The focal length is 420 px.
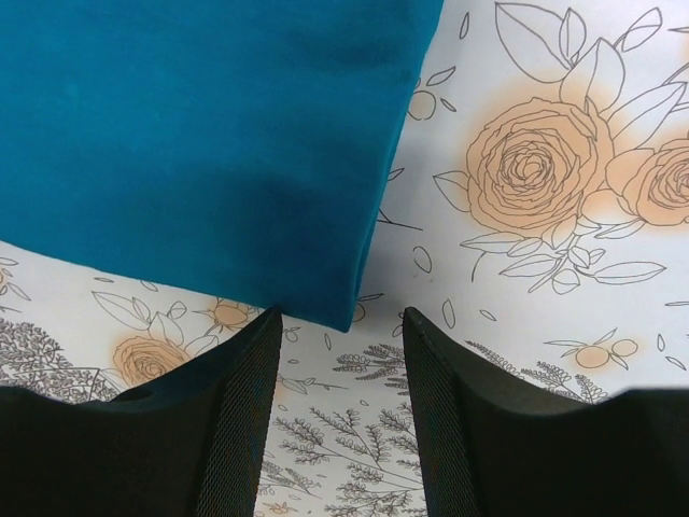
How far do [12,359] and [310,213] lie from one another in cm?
17.2

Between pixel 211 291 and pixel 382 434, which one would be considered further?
pixel 382 434

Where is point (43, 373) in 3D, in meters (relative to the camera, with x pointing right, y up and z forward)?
(-0.145, -0.053, 0.201)

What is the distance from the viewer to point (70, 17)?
108 mm

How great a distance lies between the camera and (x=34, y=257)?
0.165 metres

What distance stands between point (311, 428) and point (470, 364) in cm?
12.2

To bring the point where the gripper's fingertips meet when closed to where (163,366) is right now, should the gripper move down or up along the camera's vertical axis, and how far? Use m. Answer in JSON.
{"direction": "down", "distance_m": 0.027}

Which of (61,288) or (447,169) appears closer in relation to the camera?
(447,169)

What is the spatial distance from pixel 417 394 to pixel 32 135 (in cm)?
13.5

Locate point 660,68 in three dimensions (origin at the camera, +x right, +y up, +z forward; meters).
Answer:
(0.080, 0.049, 0.106)

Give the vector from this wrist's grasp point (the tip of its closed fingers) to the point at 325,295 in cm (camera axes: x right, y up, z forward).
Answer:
(-0.5, 0.8, -0.1)

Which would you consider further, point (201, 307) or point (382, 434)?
point (382, 434)

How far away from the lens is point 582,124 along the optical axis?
11.5 cm

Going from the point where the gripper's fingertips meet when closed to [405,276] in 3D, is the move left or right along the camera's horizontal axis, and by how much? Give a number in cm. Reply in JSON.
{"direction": "right", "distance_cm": 2.2}

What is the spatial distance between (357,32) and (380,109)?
0.020m

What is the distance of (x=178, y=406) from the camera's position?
0.065 m

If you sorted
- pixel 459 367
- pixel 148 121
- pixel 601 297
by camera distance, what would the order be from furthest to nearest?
pixel 601 297
pixel 148 121
pixel 459 367

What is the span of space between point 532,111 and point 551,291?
0.199ft

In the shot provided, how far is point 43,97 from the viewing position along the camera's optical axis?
118mm

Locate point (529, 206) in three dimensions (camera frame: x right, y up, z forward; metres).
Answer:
(0.056, 0.017, 0.128)

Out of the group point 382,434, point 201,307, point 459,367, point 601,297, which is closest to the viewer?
point 459,367

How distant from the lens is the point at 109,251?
14.4 centimetres

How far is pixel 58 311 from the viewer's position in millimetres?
178

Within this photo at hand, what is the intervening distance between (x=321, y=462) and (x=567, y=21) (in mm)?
200

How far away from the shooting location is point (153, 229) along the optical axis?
139mm

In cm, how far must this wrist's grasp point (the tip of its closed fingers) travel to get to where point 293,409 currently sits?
6.5

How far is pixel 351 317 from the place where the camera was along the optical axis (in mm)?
156
